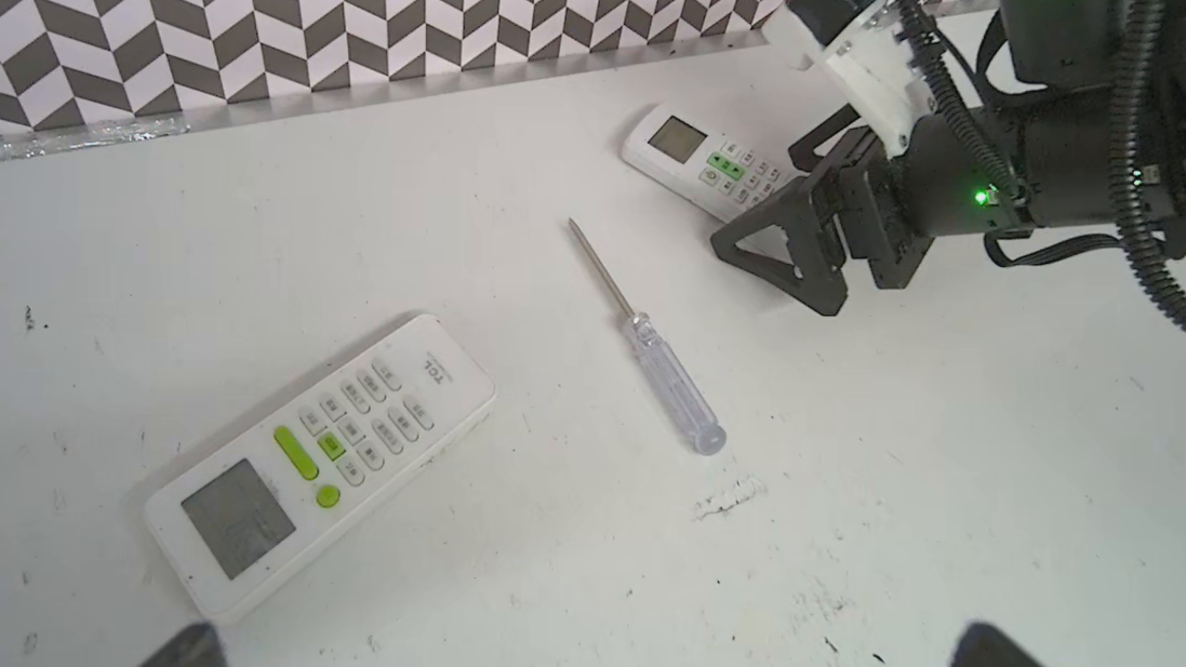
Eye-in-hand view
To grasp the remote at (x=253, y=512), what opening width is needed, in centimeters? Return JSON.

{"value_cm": 5.9}

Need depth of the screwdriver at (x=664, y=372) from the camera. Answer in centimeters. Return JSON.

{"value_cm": 36.2}

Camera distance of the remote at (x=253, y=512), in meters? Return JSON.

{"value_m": 0.292}

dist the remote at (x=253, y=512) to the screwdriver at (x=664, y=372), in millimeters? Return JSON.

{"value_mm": 193}

